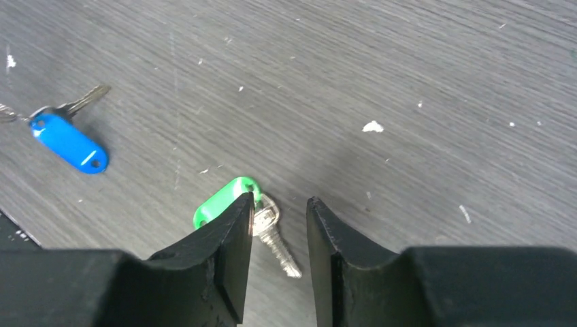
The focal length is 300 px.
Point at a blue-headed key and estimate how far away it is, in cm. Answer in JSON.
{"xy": [54, 132], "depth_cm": 18.4}
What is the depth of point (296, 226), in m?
0.171
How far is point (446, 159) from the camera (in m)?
0.154
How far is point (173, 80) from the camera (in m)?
0.195
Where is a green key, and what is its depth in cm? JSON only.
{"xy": [241, 185], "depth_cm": 17.4}
